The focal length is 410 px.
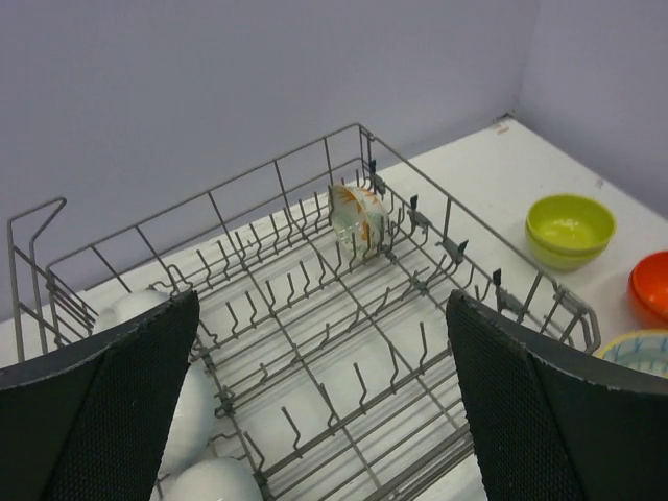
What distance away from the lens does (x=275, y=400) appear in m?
0.521

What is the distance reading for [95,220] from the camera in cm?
64.4

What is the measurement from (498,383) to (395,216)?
63.2 centimetres

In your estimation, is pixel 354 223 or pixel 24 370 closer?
pixel 24 370

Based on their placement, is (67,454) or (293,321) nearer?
(67,454)

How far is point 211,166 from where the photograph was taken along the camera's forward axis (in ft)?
2.209

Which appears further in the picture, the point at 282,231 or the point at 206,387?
the point at 282,231

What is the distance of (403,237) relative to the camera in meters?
0.690

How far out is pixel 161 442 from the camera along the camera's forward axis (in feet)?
0.370

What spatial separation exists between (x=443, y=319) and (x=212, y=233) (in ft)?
1.428

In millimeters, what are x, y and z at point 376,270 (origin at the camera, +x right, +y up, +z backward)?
(56, -27, -639)

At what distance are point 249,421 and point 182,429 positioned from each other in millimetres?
106

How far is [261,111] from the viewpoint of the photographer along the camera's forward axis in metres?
0.652

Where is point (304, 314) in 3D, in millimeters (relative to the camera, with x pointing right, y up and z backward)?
(-54, -89, -600)

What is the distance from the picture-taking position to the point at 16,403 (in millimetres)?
66

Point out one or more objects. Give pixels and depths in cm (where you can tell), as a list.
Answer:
- orange bowl (652, 284): 54.3 cm
- rack (313, 344): 56.9 cm
- cream floral bowl (358, 212)

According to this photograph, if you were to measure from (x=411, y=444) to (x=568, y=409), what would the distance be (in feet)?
1.468

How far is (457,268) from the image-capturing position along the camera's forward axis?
0.634 metres
